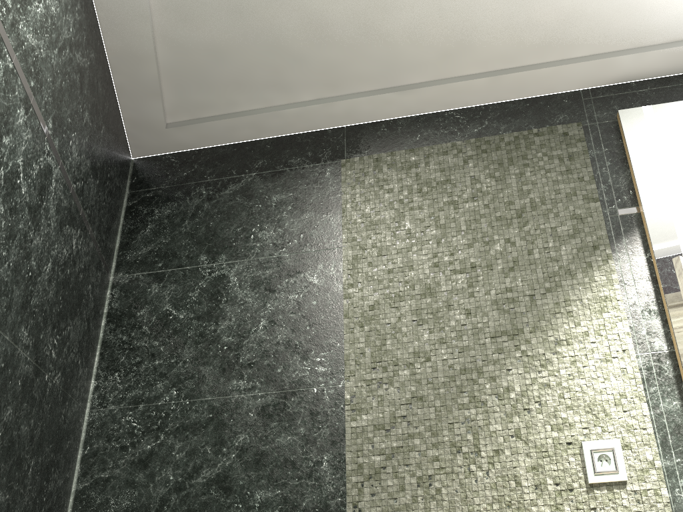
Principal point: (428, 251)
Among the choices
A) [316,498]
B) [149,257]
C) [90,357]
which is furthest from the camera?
[149,257]

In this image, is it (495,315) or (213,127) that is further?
(213,127)

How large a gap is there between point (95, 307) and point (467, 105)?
1735 millimetres

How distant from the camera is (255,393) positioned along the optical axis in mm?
2188

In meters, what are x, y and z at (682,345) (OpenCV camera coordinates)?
(0.86, 0.32, 1.97)

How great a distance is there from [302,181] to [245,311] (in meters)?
0.61

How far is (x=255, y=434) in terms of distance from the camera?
2123 millimetres

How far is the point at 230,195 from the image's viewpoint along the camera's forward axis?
2585mm

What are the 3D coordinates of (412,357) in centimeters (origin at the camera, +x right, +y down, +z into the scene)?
(-6, 39, 214)

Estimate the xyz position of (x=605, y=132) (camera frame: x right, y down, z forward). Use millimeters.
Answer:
(732, -493, 2407)

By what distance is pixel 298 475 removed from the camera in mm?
2038

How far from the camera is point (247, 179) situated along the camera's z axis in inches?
103

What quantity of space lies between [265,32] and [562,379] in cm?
165

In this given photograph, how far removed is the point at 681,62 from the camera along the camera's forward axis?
2405mm

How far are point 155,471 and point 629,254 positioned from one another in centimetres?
192

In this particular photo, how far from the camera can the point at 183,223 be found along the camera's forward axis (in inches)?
101

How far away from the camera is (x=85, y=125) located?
6.45 feet

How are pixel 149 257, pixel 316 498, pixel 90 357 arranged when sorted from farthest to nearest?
pixel 149 257, pixel 90 357, pixel 316 498

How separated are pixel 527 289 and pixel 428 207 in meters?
0.54

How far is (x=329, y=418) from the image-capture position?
210 cm

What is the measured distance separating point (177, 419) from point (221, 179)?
1.05m

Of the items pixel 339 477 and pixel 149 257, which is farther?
pixel 149 257

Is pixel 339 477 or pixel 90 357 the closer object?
pixel 339 477
